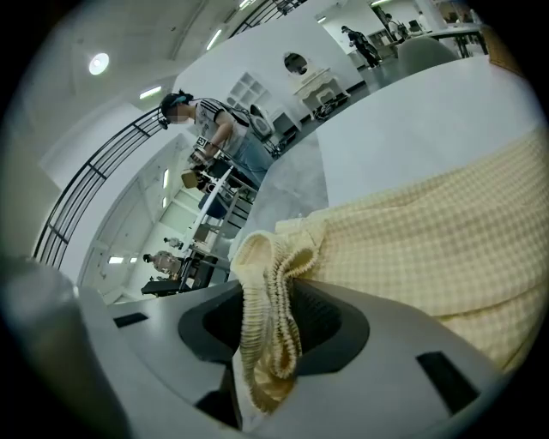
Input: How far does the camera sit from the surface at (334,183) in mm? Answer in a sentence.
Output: The surface at (334,183) appears at a camera distance of 178 mm.
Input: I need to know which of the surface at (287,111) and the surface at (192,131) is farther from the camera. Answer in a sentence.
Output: For the surface at (287,111) versus the surface at (192,131), the deeper object is the surface at (192,131).
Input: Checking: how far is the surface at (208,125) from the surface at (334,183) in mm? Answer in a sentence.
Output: The segment joining the surface at (208,125) and the surface at (334,183) has a length of 1007 mm.
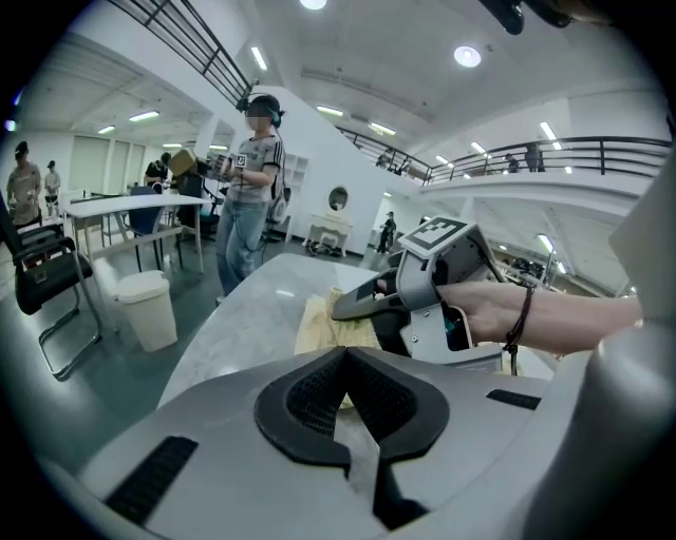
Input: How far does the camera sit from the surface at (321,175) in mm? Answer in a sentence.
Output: The surface at (321,175) appears at a camera distance of 3355 mm.
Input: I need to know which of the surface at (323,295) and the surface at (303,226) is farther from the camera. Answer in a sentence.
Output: For the surface at (323,295) versus the surface at (303,226), the deeper object is the surface at (303,226).
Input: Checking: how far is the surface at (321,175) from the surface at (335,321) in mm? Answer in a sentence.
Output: The segment joining the surface at (321,175) and the surface at (335,321) has a length of 3885 mm.
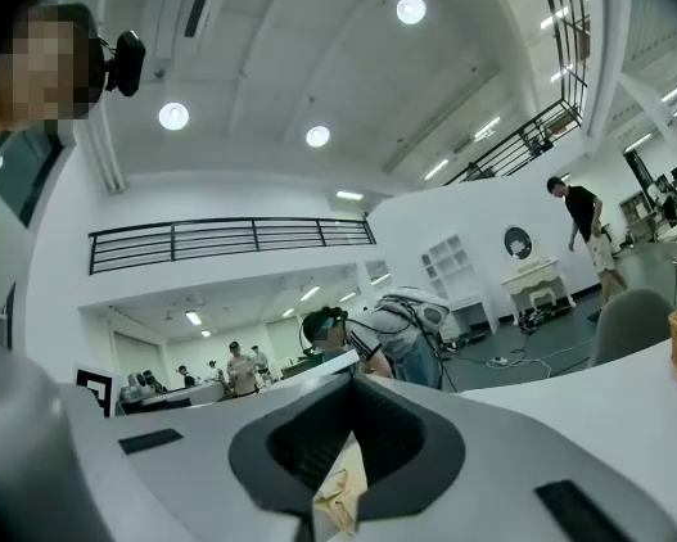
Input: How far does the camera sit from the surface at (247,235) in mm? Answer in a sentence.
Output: The surface at (247,235) appears at a camera distance of 3594 mm.
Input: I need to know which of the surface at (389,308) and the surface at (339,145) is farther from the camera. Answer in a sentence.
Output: For the surface at (389,308) versus the surface at (339,145), the deeper object is the surface at (339,145).
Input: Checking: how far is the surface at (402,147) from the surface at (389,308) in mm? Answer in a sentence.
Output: The segment joining the surface at (402,147) and the surface at (389,308) has a length of 6849 mm.
